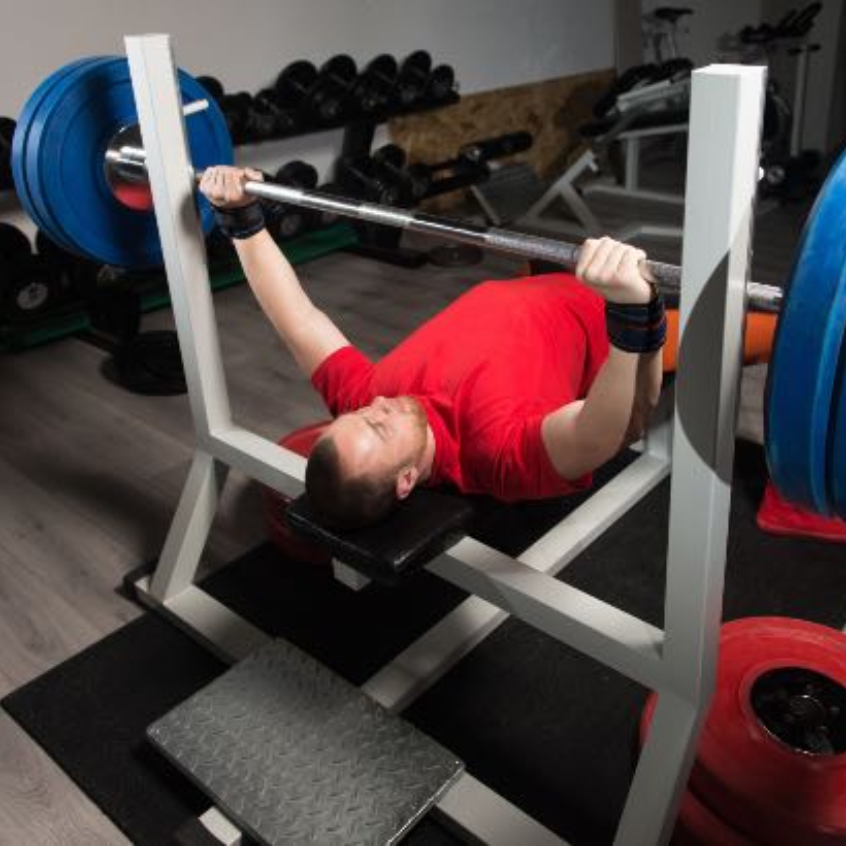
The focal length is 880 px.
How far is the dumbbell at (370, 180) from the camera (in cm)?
326.2
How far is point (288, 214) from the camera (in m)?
3.188
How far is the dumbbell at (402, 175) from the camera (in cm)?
329.5
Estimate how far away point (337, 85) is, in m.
3.330
